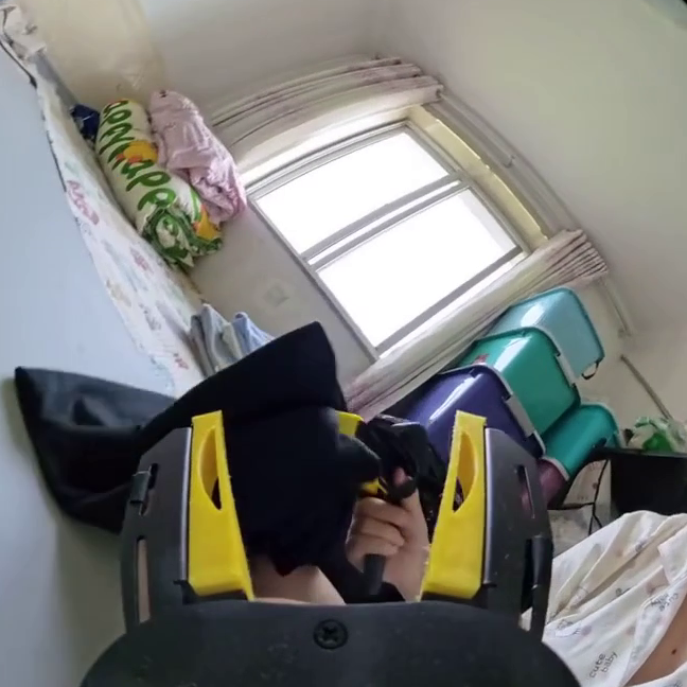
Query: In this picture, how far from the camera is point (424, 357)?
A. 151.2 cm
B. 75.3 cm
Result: A
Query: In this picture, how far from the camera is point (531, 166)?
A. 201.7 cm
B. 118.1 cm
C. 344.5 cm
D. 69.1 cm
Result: A
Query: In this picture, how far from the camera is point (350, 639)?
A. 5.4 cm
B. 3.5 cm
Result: B
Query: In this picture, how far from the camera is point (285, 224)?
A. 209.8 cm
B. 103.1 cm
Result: A
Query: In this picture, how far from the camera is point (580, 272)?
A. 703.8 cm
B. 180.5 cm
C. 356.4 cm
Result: B
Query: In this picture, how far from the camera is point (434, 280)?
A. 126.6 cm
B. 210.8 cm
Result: B
